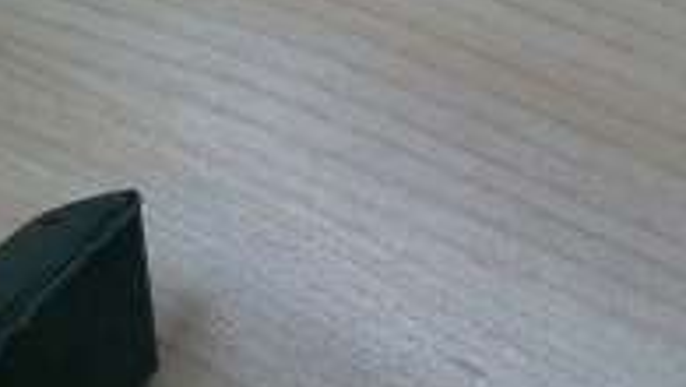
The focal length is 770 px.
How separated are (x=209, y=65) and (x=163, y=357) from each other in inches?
1.80

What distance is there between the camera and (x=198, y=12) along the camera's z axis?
0.127m

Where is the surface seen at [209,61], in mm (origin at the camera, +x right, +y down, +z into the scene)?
(-21, -21, 123)

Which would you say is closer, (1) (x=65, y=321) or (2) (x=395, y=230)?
(1) (x=65, y=321)

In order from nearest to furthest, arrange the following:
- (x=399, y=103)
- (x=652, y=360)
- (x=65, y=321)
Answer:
1. (x=65, y=321)
2. (x=652, y=360)
3. (x=399, y=103)

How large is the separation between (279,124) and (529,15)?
44 millimetres

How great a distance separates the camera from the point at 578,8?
120 millimetres

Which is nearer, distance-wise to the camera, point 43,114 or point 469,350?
point 469,350

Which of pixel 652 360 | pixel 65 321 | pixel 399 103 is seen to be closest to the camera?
pixel 65 321

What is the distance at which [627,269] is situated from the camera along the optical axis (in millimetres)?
101

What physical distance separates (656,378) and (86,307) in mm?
68

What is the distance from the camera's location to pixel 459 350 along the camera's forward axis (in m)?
0.099

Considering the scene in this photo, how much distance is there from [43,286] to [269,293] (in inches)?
1.58

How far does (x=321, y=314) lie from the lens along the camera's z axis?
10.3 cm

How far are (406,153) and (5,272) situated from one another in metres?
0.058

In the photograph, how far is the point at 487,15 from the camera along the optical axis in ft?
0.397

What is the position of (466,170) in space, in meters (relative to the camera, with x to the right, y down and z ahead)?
(0.018, -0.003, 0.110)

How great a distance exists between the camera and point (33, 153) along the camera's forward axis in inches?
4.67

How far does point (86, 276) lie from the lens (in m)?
0.074

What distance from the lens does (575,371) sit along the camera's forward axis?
9.6 centimetres

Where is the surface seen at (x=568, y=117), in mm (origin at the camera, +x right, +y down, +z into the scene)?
(34, -11, 112)
